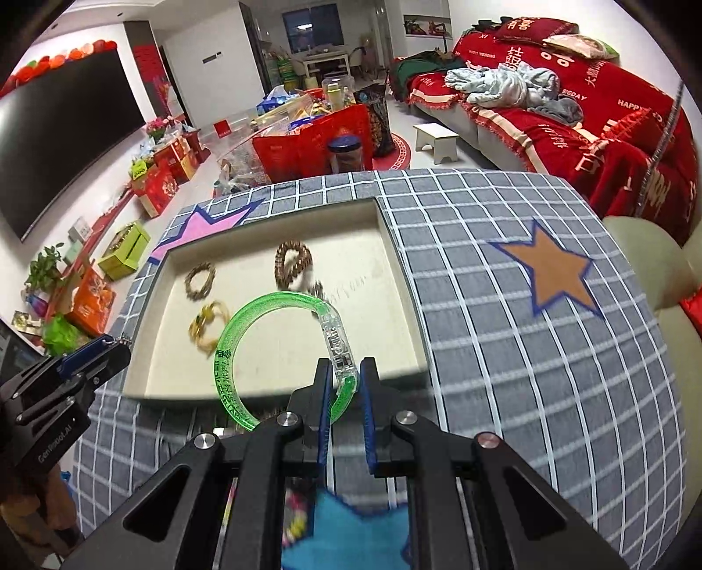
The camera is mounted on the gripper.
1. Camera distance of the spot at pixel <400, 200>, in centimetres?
~34.3 centimetres
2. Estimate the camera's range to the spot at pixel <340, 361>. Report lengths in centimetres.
~12.3 centimetres
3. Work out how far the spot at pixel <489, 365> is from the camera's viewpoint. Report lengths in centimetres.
~19.4 centimetres
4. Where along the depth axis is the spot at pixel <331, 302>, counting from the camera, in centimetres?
~25.4 centimetres
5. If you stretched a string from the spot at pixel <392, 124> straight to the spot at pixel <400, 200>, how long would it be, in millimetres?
~2220 millimetres
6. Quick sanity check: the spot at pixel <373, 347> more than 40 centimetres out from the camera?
no
